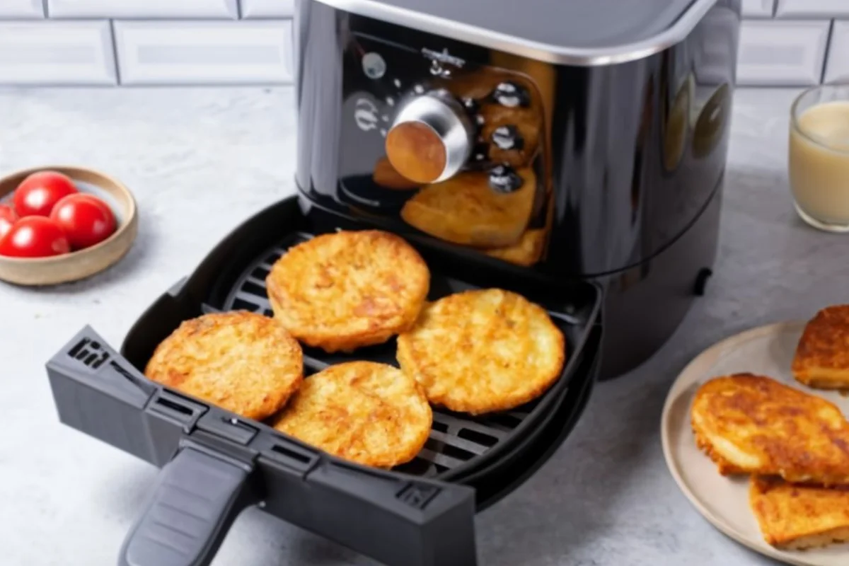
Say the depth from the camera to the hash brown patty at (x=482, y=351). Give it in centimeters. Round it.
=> 96
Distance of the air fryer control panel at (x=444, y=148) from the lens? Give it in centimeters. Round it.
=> 93
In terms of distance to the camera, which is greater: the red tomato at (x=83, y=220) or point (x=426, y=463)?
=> red tomato at (x=83, y=220)
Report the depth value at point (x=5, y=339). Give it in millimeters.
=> 1048
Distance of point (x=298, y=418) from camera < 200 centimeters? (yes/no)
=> yes
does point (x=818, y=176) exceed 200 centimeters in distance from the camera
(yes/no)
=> no
